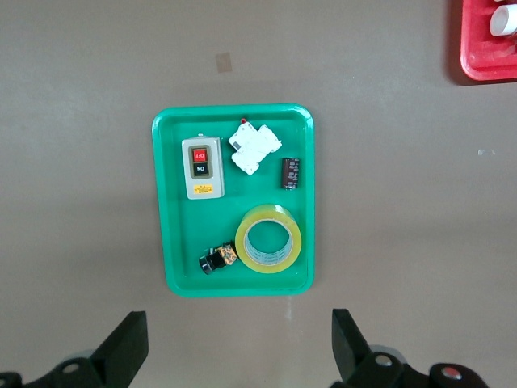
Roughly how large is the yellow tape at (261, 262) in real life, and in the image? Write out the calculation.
Actual span ≈ 11.5 cm
Edge pixels: (268, 204), (268, 272)
Span in the image = 272 - 204 = 68 px
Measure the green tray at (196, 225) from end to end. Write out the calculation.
Actual span ≈ 33.3 cm
Edge pixels: (232, 106), (238, 295)
Span in the image = sqrt((238 - 232)^2 + (295 - 106)^2) = 189 px
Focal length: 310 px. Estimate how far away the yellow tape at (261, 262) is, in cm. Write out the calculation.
Distance from the camera = focal length * actual span / span in the image = 310 * 11.5 / 68 = 52.4 cm
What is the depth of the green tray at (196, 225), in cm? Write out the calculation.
Distance from the camera = focal length * actual span / span in the image = 310 * 33.3 / 189 = 54.6 cm
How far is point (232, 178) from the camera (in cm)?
55.0
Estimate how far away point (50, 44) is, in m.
0.508
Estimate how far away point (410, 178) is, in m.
0.550
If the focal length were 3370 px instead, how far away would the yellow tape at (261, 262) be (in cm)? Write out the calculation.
Distance from the camera = focal length * actual span / span in the image = 3370 * 11.5 / 68 = 569.9 cm
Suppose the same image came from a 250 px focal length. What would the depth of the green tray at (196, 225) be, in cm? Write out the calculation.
Distance from the camera = focal length * actual span / span in the image = 250 * 33.3 / 189 = 44.0 cm
